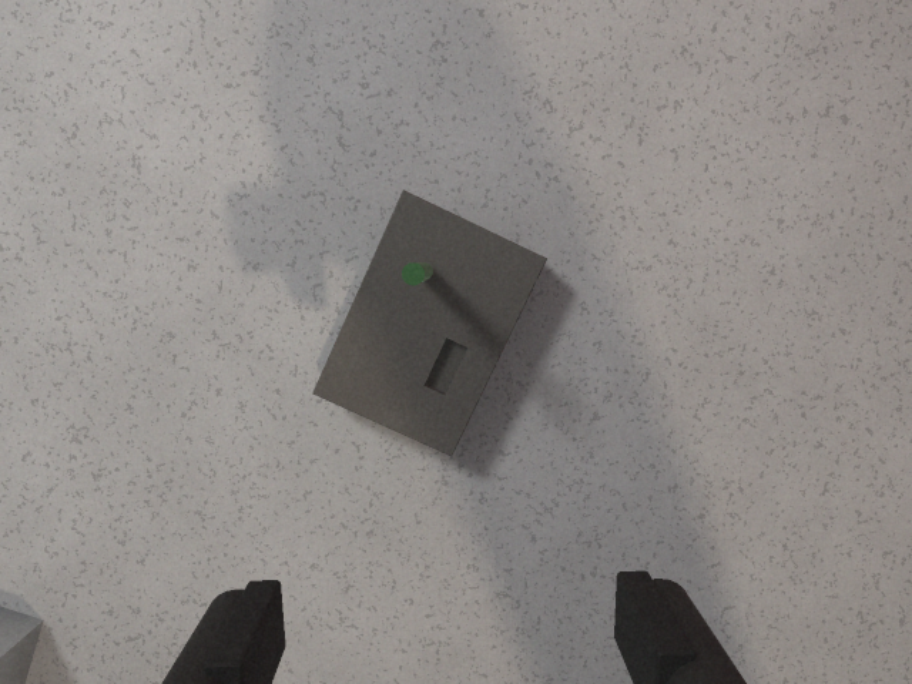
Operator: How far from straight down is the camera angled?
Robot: 8 degrees.
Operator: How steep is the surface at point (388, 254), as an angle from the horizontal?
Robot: 0 degrees.
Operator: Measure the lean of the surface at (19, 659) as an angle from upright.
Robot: 0 degrees.
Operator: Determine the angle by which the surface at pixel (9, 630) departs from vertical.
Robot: 0 degrees.
